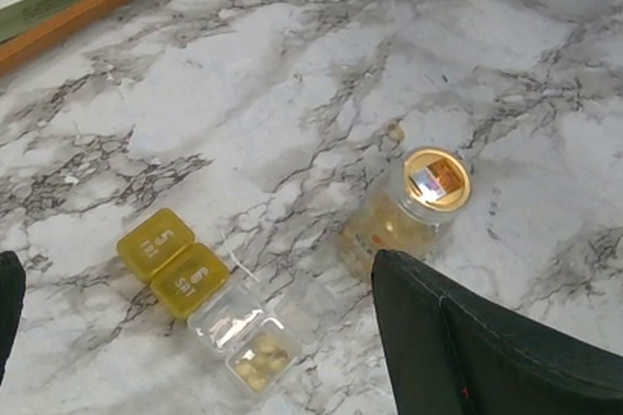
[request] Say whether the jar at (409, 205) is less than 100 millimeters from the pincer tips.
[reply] No
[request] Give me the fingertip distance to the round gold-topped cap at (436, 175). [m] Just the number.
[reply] 0.195
